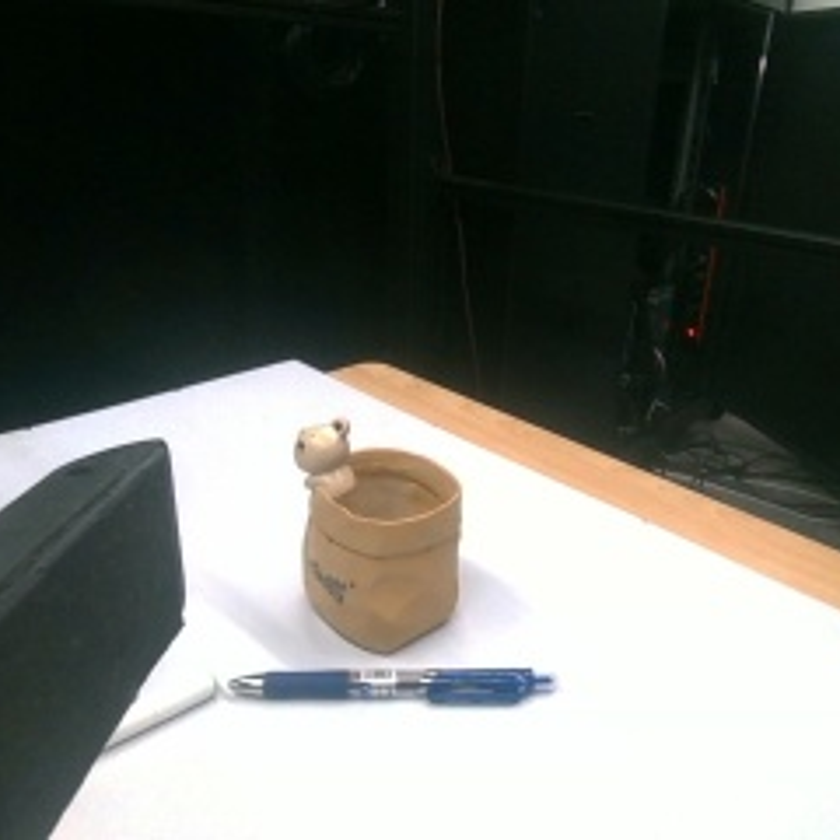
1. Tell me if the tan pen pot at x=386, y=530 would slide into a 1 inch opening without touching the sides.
no
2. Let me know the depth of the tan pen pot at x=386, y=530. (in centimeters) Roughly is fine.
34 centimeters
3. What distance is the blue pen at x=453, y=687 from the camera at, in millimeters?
348 millimeters
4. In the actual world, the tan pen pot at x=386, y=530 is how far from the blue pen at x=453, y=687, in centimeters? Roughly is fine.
8 centimeters
